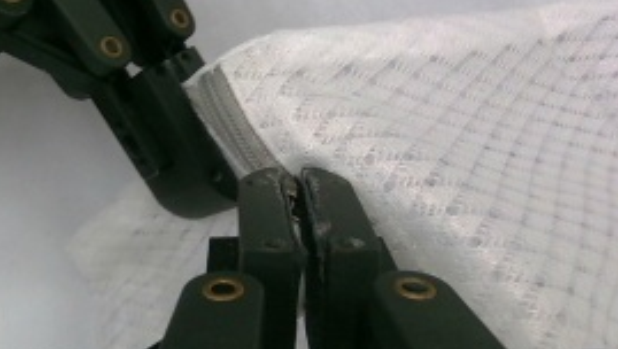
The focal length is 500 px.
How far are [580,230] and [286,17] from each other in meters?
0.135

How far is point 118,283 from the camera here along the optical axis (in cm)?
15.4

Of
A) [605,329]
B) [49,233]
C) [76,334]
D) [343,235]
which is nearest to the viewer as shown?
[343,235]

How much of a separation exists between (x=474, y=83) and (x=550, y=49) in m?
0.030

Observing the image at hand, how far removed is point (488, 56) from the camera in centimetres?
17.2

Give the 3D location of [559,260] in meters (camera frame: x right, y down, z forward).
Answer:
(0.064, 0.022, 0.133)

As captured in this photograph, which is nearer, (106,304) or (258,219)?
(258,219)

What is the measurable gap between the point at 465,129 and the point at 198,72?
0.266 ft

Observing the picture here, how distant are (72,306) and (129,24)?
0.298ft

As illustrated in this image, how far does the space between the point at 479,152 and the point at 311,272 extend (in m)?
0.084

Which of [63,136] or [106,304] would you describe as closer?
[106,304]

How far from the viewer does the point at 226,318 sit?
6.5 cm

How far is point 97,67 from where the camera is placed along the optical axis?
0.104 m

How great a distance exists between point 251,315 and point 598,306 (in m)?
0.101

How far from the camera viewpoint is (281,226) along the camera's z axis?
8.5cm

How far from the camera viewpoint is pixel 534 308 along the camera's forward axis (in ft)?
0.416

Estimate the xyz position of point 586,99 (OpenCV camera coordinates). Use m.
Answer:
(0.083, -0.022, 0.159)

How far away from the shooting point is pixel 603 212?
0.140 metres

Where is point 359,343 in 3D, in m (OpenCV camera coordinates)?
(0.008, 0.027, 0.080)

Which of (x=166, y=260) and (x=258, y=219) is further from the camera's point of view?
(x=166, y=260)

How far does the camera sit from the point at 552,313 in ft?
0.416

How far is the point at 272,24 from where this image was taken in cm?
20.9

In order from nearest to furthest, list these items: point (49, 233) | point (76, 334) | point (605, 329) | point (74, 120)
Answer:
point (605, 329) → point (76, 334) → point (49, 233) → point (74, 120)
